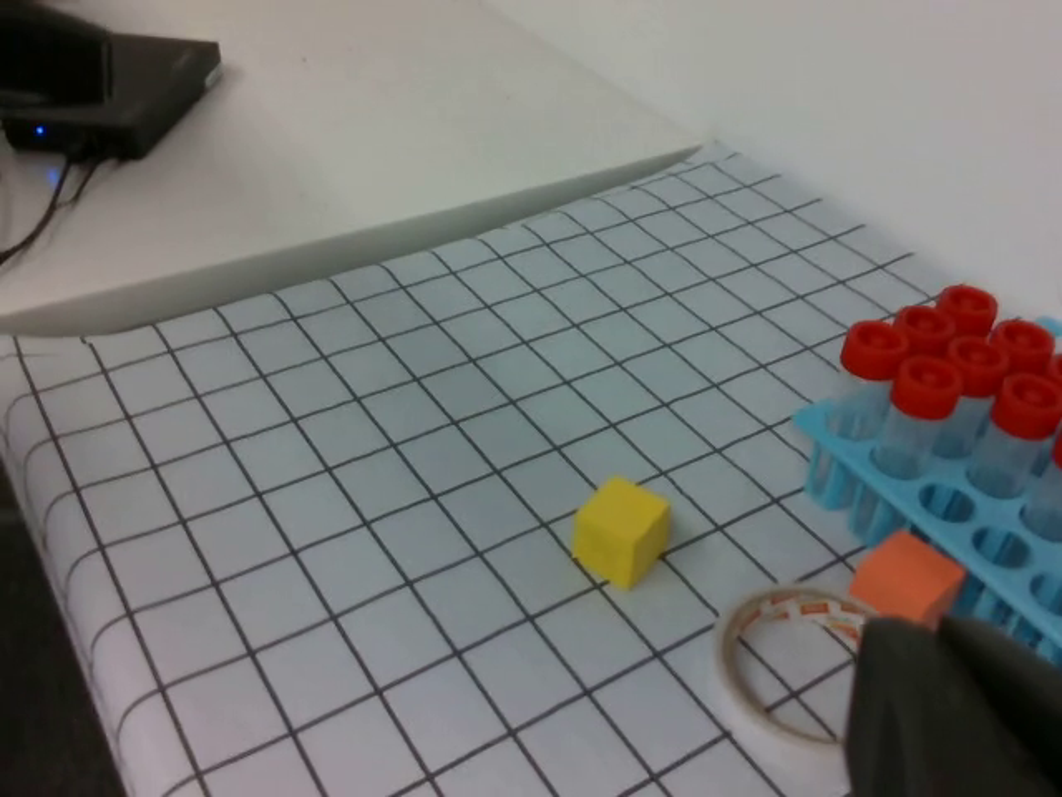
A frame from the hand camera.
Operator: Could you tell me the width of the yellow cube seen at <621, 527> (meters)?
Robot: 0.043
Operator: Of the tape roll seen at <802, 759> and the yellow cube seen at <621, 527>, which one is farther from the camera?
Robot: yellow cube
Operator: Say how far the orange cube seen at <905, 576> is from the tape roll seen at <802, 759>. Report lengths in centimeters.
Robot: 8.7
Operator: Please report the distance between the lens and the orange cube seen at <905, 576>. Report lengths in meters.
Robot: 0.416
